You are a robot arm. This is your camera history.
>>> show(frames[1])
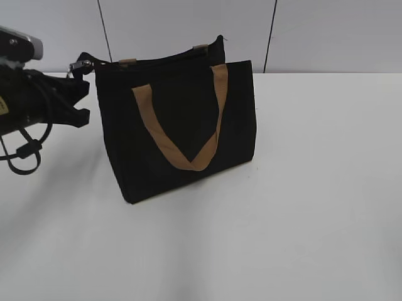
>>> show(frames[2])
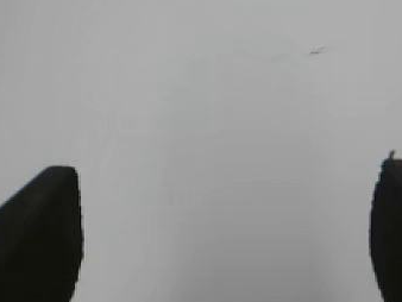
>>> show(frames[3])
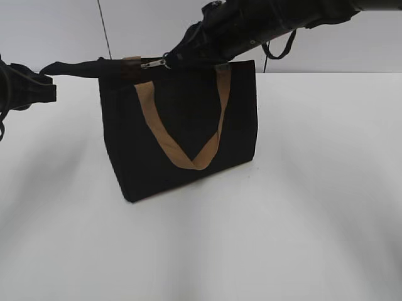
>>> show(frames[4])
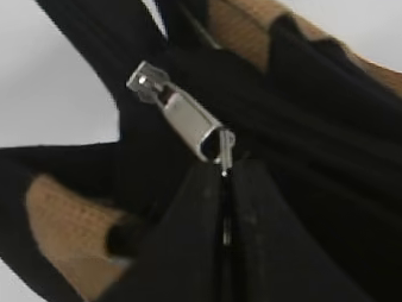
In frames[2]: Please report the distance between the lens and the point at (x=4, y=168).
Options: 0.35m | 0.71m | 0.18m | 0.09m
0.35m
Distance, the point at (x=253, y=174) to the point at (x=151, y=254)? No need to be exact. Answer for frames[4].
0.03m
